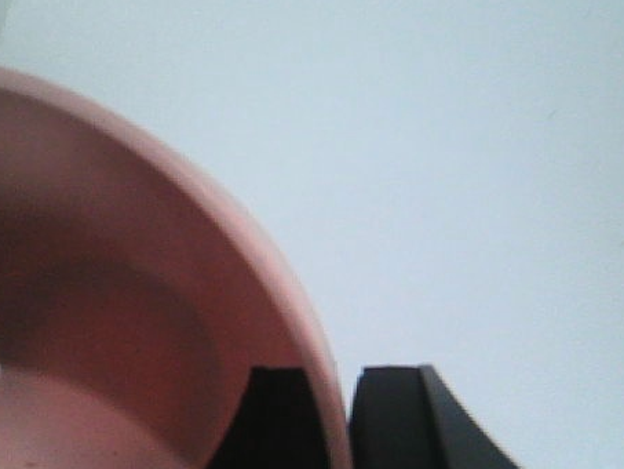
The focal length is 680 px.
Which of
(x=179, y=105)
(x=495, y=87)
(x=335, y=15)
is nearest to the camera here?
(x=179, y=105)

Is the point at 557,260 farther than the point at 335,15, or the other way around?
the point at 557,260

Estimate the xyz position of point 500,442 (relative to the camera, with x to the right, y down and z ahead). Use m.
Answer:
(0.112, 0.123, 0.401)

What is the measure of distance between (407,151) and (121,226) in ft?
0.850

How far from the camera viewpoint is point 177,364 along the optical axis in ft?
0.533

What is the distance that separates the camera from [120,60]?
12.21 inches

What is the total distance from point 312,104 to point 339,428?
283 mm

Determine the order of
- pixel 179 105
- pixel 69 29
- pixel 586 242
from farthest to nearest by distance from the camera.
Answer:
1. pixel 586 242
2. pixel 179 105
3. pixel 69 29

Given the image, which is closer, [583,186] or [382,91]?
[382,91]

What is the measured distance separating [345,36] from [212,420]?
26.8cm

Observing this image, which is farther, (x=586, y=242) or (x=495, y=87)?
(x=586, y=242)

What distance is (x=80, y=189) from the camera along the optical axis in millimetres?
148

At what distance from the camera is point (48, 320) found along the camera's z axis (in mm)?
162

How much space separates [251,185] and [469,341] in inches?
6.39

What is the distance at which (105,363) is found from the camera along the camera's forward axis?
0.531ft

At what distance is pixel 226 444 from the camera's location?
8.9 cm

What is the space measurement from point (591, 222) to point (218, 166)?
278 millimetres

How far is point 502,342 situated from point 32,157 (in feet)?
1.085

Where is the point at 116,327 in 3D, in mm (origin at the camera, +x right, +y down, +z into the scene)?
(-46, 22, 162)

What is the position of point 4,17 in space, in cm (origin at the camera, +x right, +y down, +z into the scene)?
(-12.7, -9.0, 28.7)

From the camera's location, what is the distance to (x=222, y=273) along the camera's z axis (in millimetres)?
309

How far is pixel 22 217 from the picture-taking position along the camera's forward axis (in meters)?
0.151

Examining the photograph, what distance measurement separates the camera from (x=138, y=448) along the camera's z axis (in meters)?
0.161
